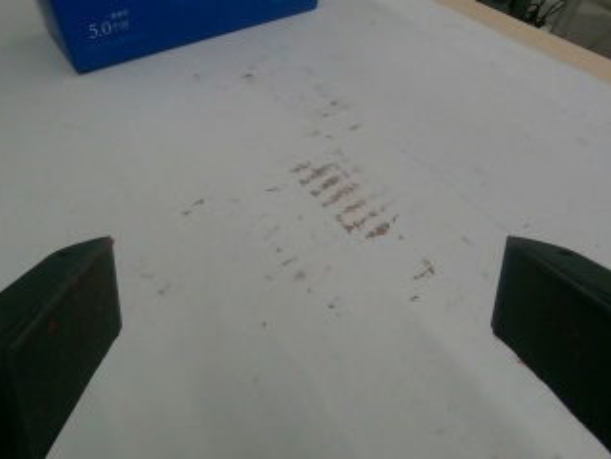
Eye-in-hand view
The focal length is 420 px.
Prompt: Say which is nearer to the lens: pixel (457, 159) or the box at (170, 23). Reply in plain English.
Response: Pixel (457, 159) is the nearer one.

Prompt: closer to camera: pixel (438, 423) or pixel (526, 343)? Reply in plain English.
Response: I'd say pixel (526, 343).

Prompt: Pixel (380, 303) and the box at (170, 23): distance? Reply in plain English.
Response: Straight line: 10.0 inches.

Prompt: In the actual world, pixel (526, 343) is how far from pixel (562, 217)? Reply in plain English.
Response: approx 5.6 inches

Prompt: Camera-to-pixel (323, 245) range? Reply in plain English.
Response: Roughly 7.6 inches from the viewpoint.

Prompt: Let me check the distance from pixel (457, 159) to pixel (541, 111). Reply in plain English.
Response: About 3.0 inches, straight-line.

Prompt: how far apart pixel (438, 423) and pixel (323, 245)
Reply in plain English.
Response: roughly 3.3 inches

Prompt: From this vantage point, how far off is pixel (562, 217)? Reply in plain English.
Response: That's 8.3 inches.

